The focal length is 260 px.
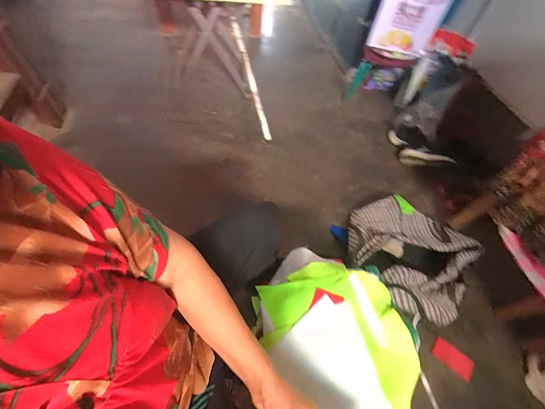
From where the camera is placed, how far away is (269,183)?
1.175 meters

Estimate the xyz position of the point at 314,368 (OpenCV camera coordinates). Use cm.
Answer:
(8.3, 32.7, 51.1)

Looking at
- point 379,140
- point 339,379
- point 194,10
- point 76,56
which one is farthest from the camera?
point 76,56

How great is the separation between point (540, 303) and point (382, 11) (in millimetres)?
1225

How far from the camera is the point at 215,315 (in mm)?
360

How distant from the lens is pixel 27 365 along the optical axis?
162 millimetres

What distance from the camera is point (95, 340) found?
0.682 feet

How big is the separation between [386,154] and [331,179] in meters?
0.373

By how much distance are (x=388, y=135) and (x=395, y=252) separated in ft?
2.198

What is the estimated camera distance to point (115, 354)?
22.8 centimetres

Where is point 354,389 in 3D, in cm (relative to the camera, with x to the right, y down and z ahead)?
(15.7, 35.6, 49.1)

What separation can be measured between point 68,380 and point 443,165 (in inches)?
56.39

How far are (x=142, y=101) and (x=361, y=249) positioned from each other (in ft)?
4.135

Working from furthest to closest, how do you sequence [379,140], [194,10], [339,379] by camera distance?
1. [379,140]
2. [194,10]
3. [339,379]

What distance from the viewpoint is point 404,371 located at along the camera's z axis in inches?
19.87

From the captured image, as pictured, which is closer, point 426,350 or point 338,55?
point 426,350

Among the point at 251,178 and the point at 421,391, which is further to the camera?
the point at 251,178

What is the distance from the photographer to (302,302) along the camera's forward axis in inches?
22.70

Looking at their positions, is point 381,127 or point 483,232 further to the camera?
point 381,127

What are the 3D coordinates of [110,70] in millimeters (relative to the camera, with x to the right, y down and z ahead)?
(-1062, -878, 1674)

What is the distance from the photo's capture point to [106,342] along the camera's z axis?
8.61 inches

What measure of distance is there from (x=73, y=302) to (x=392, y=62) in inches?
60.43

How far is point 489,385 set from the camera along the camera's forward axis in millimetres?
836
